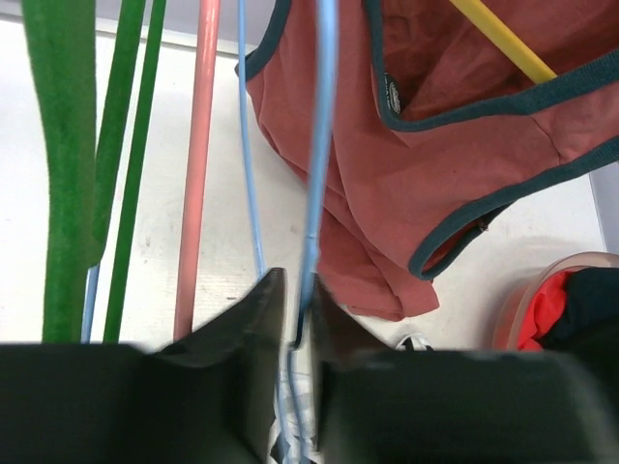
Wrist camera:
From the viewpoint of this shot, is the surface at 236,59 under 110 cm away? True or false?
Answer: True
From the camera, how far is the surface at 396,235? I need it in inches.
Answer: 15.8
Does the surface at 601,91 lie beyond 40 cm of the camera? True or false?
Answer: False
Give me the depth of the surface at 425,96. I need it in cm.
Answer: 31.0
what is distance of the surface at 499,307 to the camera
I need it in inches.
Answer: 24.3
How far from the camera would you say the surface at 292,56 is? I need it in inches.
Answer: 13.9
